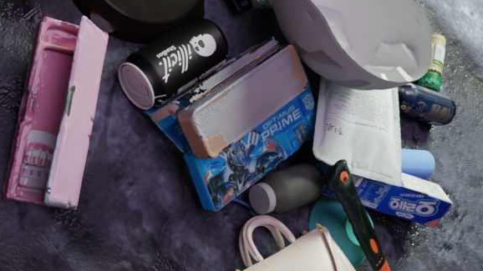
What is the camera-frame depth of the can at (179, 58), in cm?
105.6
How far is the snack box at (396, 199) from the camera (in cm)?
119.1
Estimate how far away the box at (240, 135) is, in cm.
109.6
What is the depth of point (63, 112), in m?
0.883
